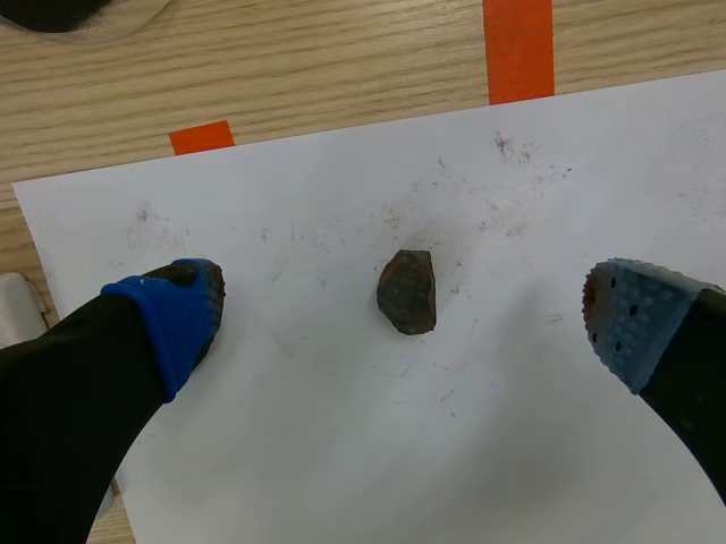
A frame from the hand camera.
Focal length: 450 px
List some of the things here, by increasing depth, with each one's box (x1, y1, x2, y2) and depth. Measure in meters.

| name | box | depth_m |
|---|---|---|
| orange tape strip | [483, 0, 555, 104] | 0.133 |
| dark brown rock | [377, 250, 437, 335] | 0.137 |
| orange tape strip | [169, 120, 235, 155] | 0.143 |
| white plastic object | [0, 273, 113, 519] | 0.153 |
| white paper sheet | [15, 73, 726, 544] | 0.172 |

